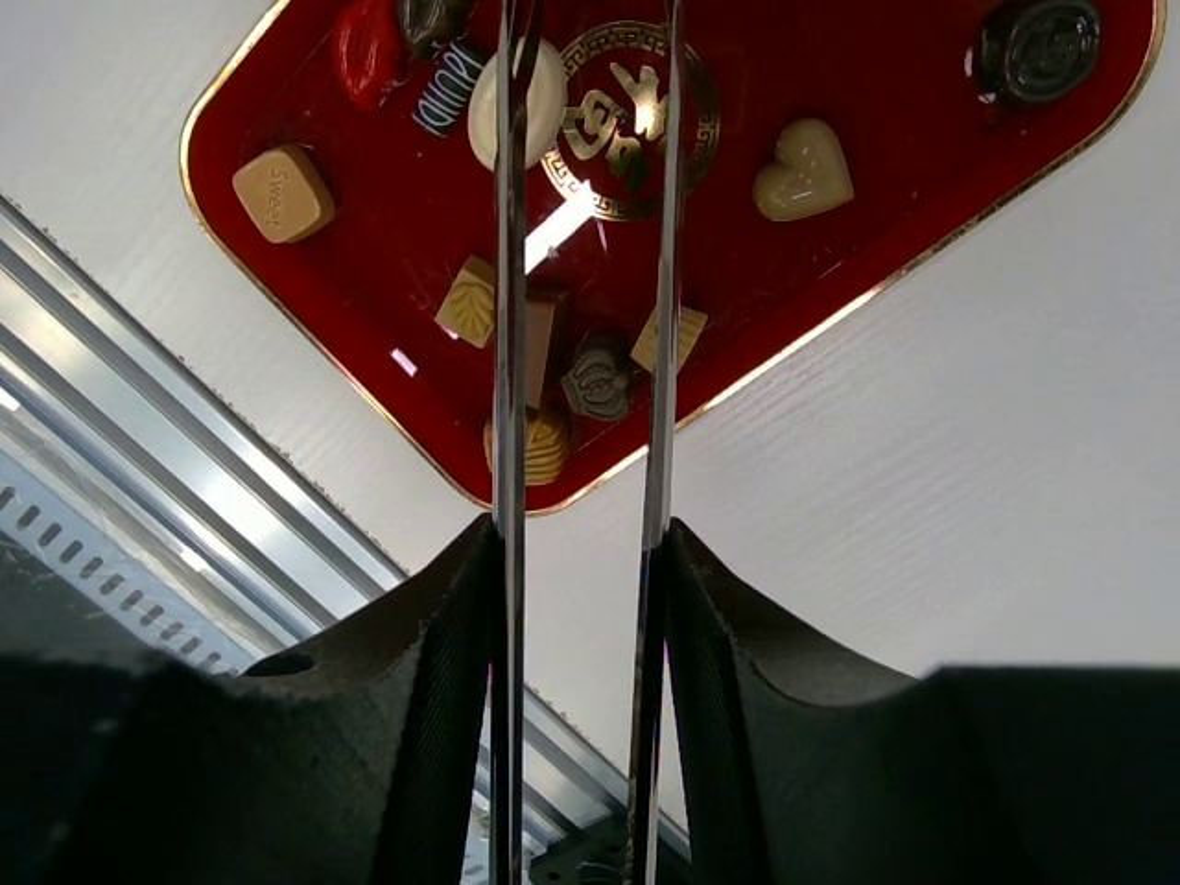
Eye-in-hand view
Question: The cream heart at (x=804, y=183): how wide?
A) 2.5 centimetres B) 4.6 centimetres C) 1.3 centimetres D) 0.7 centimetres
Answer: A) 2.5 centimetres

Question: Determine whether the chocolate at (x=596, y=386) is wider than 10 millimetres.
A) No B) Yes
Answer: B) Yes

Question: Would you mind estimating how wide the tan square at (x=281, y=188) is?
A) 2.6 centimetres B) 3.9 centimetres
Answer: A) 2.6 centimetres

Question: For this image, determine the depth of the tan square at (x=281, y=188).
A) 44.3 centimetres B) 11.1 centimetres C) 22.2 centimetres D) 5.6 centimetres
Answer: C) 22.2 centimetres

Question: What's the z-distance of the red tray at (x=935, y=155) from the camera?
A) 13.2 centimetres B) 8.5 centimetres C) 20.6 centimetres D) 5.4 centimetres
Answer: C) 20.6 centimetres

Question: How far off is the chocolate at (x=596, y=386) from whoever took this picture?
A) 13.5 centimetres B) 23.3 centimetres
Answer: B) 23.3 centimetres

